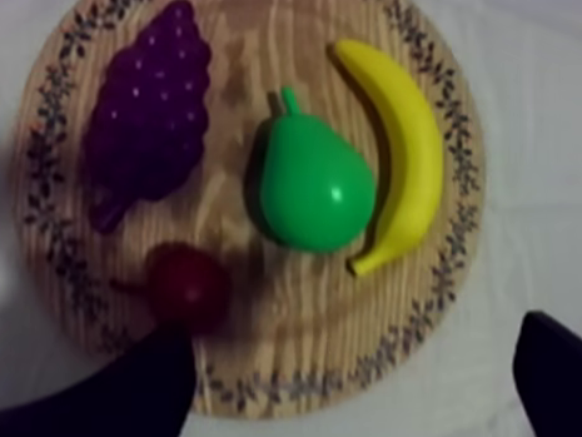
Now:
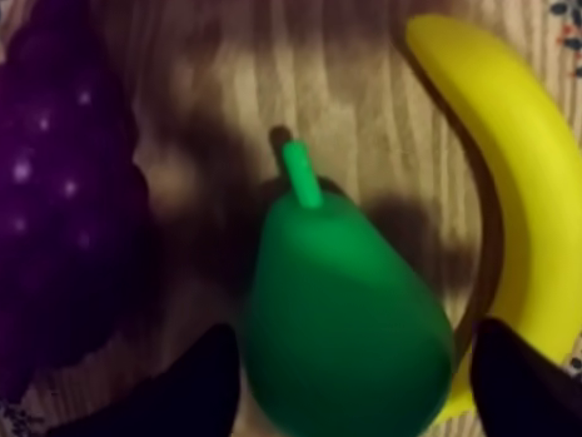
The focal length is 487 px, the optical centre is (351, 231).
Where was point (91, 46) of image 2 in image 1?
[200, 30]
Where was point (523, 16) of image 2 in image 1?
[389, 42]
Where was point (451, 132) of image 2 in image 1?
[356, 99]
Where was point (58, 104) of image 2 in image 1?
[190, 47]
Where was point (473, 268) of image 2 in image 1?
[375, 174]
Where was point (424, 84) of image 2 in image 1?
[342, 76]
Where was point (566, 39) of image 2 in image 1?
[412, 53]
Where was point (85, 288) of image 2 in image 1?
[190, 137]
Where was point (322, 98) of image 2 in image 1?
[292, 79]
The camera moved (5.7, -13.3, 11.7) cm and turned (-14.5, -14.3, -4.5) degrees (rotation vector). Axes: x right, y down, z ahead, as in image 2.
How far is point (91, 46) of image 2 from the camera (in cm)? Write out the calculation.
In image 1: (200, 30)
Lens distortion: too large to triangulate
Depth by eye ≈ 11.3 cm
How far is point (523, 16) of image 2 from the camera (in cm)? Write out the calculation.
In image 1: (389, 42)
Lens distortion: too large to triangulate
Depth by eye ≈ 15.9 cm
